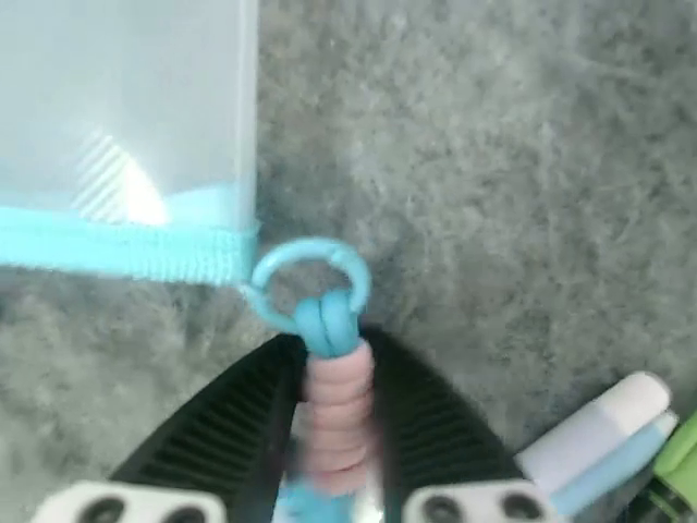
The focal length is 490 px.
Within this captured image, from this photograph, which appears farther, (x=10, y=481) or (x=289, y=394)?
(x=10, y=481)

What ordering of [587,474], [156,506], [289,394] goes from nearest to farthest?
[156,506] → [289,394] → [587,474]

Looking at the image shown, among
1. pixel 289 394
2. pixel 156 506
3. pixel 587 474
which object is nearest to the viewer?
pixel 156 506

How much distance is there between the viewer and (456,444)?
0.089 metres

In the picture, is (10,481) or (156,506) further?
(10,481)

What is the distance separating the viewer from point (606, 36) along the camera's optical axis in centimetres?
12.1

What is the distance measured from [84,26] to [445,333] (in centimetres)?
11.4

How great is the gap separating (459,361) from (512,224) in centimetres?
3.9

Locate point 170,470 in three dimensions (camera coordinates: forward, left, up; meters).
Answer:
(0.081, 0.031, -0.034)

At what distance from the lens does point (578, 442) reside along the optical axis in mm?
133

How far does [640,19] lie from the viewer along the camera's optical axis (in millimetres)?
121

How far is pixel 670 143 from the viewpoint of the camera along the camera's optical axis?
0.416 ft

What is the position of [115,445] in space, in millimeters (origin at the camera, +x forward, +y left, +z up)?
(133, 65, -49)

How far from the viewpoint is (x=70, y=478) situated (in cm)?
13.4

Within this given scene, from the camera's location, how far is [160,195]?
118 mm

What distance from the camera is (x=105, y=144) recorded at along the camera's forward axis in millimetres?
116

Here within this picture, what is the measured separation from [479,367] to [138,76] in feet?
0.368

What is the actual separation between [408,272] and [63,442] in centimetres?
10.3

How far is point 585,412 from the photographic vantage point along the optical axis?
0.136 meters

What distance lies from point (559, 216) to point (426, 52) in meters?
0.054

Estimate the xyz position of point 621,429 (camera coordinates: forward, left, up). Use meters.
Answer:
(0.131, -0.070, -0.045)

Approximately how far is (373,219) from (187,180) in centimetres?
4.6

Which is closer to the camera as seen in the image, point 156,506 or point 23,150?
point 156,506
